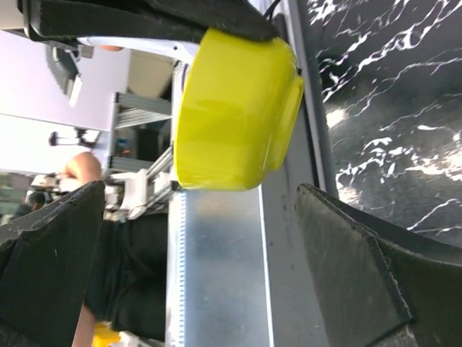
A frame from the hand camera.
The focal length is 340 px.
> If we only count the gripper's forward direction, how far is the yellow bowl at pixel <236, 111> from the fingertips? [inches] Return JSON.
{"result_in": 1.5}
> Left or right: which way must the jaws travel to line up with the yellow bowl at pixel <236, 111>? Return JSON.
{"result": "right"}
